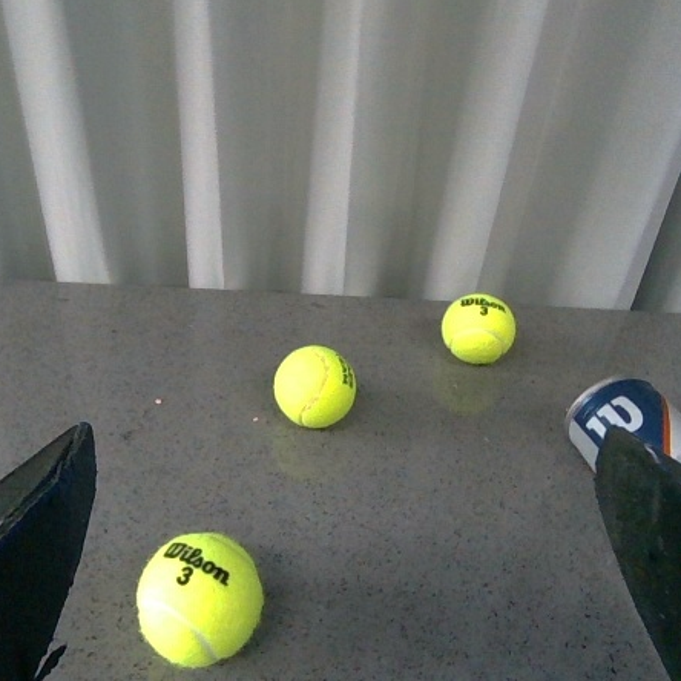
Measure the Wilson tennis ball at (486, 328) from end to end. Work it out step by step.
True size: about 6.8 cm
Endpoints: (442, 328), (516, 328)
Apparent size = 516 - 442 = 74 px
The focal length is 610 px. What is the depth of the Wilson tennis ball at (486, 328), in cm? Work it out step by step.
Depth = focal length * true size / apparent size = 610 * 6.8 / 74 = 56.1 cm
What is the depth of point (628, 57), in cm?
58.1
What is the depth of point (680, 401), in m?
0.575
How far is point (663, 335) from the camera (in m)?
0.682
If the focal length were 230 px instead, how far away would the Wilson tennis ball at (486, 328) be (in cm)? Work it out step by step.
Depth = focal length * true size / apparent size = 230 * 6.8 / 74 = 21.1 cm
